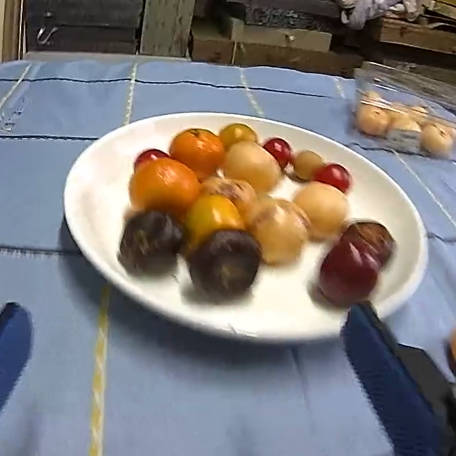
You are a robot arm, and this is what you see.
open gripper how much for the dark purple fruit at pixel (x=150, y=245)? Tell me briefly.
Something like 0.035 m.

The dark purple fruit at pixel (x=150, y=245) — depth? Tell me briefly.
Roughly 0.239 m from the viewpoint.

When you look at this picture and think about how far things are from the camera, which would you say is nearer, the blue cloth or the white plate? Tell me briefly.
Closer: the blue cloth

